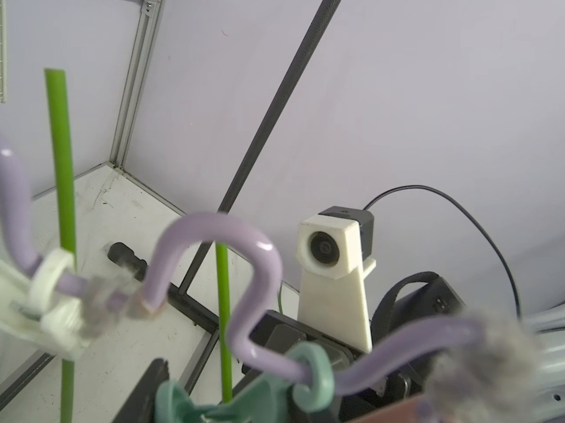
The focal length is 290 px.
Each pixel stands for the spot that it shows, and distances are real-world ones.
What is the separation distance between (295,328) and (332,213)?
0.076 metres

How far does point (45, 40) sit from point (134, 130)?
0.320 metres

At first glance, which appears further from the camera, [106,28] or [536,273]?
[536,273]

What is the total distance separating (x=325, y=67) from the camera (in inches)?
22.75

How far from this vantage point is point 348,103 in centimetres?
59.8

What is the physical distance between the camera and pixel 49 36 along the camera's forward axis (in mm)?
399

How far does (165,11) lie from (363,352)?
0.677m

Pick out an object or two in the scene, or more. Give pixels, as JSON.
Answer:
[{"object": "held tulip stem", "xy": [224, 304]}]

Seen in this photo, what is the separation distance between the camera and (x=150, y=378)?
77 millimetres

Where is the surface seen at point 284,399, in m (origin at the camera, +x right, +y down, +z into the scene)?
(0.000, 0.047, 0.081)

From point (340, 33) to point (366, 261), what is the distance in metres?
0.478

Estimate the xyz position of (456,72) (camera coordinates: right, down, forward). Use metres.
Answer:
(0.282, -0.218, 0.551)

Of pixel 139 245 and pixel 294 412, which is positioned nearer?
pixel 294 412

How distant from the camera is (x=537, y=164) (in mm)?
592

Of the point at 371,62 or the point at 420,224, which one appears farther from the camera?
the point at 420,224

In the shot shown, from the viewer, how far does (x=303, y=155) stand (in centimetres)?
65.7

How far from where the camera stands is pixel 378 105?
591 millimetres

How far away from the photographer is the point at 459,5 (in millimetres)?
513
